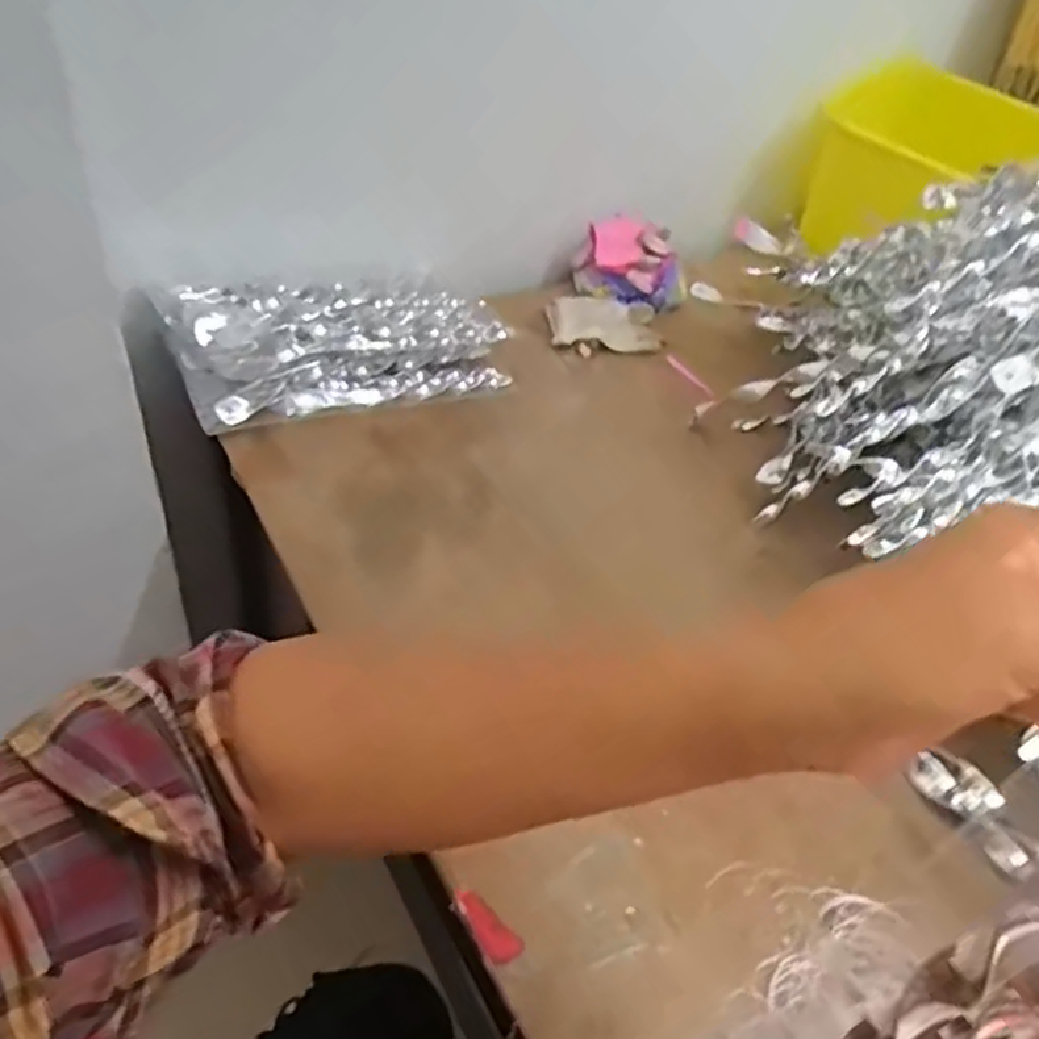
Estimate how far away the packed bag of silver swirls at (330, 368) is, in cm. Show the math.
Opposite edges: (177, 366), (495, 315)
Actual size ≈ 29.6 cm
Size in the image = √((495 - 177)² + (366 - 315)²) = 322 px
Focal length ≈ 860 px
Depth = focal length × actual size / size in the image = 860 × 29.6 / 322 = 79.1 cm
